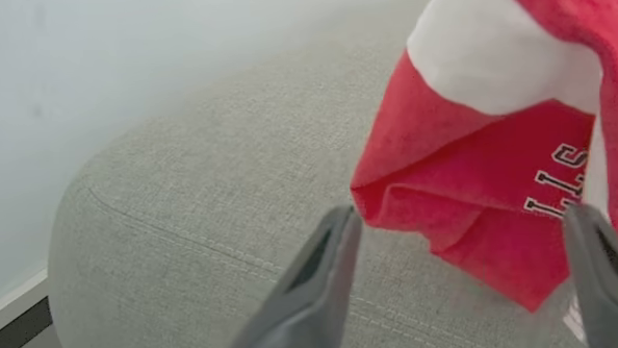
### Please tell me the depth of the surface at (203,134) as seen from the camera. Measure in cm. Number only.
41.3

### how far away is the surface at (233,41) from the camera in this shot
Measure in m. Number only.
0.839

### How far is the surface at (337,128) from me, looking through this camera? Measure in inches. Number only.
15.8

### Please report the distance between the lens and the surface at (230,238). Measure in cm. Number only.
34.4

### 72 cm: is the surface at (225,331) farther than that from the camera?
no

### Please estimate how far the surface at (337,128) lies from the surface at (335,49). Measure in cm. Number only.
14.7

